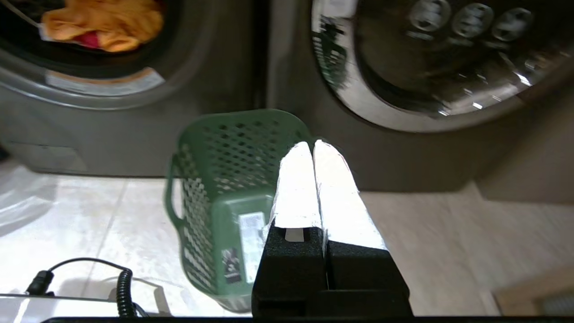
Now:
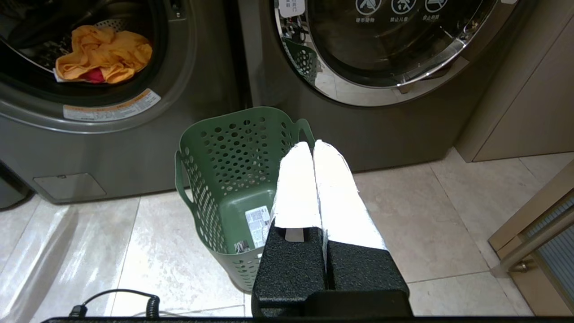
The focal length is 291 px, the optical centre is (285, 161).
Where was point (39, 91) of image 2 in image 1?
[20, 49]
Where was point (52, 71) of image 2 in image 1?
[38, 25]
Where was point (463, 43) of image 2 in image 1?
[524, 79]
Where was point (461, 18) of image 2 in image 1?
[526, 49]
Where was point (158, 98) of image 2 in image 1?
[161, 80]
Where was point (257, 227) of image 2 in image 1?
[249, 235]
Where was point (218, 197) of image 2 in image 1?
[212, 195]
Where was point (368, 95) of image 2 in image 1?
[400, 118]
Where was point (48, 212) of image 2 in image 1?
[25, 179]
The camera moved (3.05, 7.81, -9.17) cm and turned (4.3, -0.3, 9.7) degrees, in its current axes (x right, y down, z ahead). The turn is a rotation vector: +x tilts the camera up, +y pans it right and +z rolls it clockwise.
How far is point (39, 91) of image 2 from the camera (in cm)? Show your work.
In image 1: (20, 49)
Lens distortion: small
With the camera's turn undone = (20, 49) rotated by (-4.3, 0.3, -9.7) degrees = (15, 118)
Disparity in y = 118 - 91 = 27 px
Pixels from centre = 118 - 161 = -43 px
Depth = (focal length * move down - pixels from centre * move ahead) / disparity = (291 * 7.81 - (-43) * (-9.17)) / 27 = (2272.71 - 394.31) / 27 = 1878.4 / 27 = 69.6 cm
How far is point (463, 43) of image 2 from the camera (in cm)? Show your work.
In image 1: (524, 79)
Lens distortion: small
With the camera's turn undone = (524, 79) rotated by (-4.3, 0.3, -9.7) degrees = (506, 64)
Disparity in x = 506 - 463 = 43 px
Pixels from centre = 506 - 285 = 221 px
Depth = (focal length * move right - pixels from centre * move ahead) / disparity = (291 * 3.05 - 221 * (-9.17)) / 43 = (887.55 - (-2026.57)) / 43 = 2914.12 / 43 = 67.8 cm
